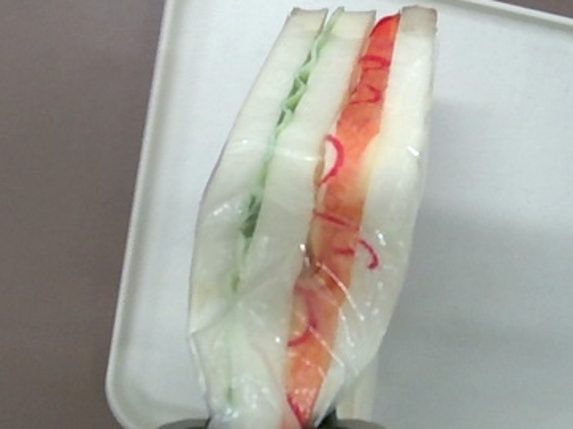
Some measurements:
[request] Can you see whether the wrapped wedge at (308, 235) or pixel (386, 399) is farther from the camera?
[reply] pixel (386, 399)
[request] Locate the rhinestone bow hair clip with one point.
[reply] no rhinestone bow hair clip in view
